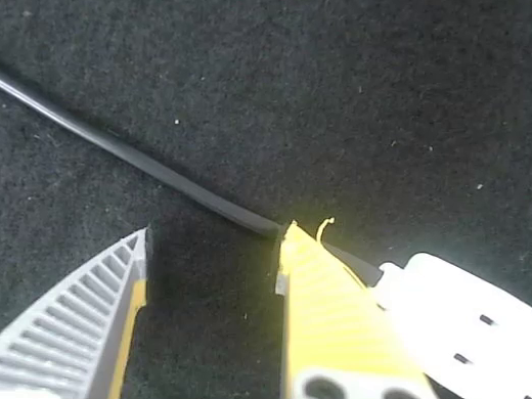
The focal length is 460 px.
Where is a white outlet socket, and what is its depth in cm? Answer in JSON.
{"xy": [468, 317], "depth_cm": 11.8}
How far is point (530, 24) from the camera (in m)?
0.132
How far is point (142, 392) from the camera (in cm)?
13.1
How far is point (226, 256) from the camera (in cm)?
13.0
